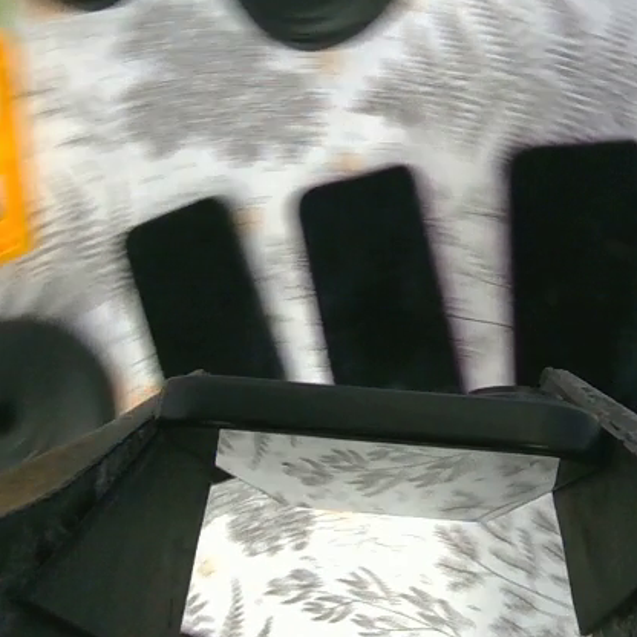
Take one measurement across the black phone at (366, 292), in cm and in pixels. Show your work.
True size ≈ 6.3 cm
Edges: (319, 304), (437, 276)
Size in the image = sqrt((437 - 319)^2 + (304 - 276)^2) = 121 px
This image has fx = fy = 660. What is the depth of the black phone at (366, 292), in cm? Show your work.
Depth = focal length * true size / size in the image = 660 * 6.3 / 121 = 34.4 cm
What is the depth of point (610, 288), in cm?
31.7
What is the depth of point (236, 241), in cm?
35.3
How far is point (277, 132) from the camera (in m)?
0.357
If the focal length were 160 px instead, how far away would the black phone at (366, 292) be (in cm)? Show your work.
Depth = focal length * true size / size in the image = 160 * 6.3 / 121 = 8.3 cm
